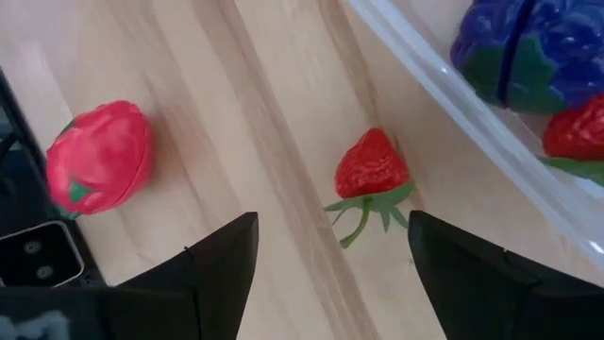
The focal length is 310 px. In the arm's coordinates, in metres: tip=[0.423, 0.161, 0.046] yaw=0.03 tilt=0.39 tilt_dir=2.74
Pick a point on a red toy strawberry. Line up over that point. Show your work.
Red toy strawberry: at (374, 183)
Where the gripper would land: (345, 208)
Offset right in the picture ≈ 0.011 m
Offset up in the picture ≈ 0.012 m
Picture right, in the arm's axes = (cos(yaw), sin(yaw)) = (cos(0.03), sin(0.03)) = (1.000, 0.030)
Picture up, in the arm's axes = (-sin(yaw), cos(yaw)) = (-0.030, 1.000)
Move = offset right · picture right + offset up · picture up = 0.011 · (1.000, 0.030) + 0.012 · (-0.030, 1.000) = (0.011, 0.012) m
Goal = tip + move = (0.423, 0.161) + (0.011, 0.012) = (0.434, 0.173) m
Distance to move = √(0.011² + 0.012²) = 0.016 m
Already lined up (within 0.02 m)? 0.016 < 0.02, so yes
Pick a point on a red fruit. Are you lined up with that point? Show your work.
Red fruit: at (99, 154)
Where the gripper would land: (345, 208)
Offset right in the picture ≈ -0.122 m
Offset up in the picture ≈ 0.018 m
Picture right, in the arm's axes = (cos(yaw), sin(yaw)) = (cos(0.03), sin(0.03)) = (1.000, 0.030)
Picture up, in the arm's axes = (-sin(yaw), cos(yaw)) = (-0.030, 1.000)
Move = offset right · picture right + offset up · picture up = -0.122 · (1.000, 0.030) + 0.018 · (-0.030, 1.000) = (-0.123, 0.014) m
Goal = tip + move = (0.423, 0.161) + (-0.123, 0.014) = (0.300, 0.175) m
Distance to move = √((-0.123)² + 0.014²) = 0.124 m
Lined up (within 0.02 m)? 0.124 ≥ 0.02, so no
